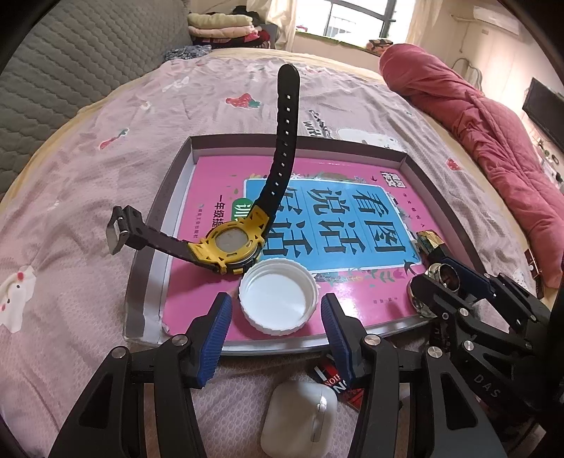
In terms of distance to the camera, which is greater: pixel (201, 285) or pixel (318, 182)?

pixel (318, 182)

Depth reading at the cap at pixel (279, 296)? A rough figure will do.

approximately 14 centimetres

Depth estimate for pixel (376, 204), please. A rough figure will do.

approximately 22 centimetres

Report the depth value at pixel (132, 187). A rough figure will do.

approximately 20 centimetres

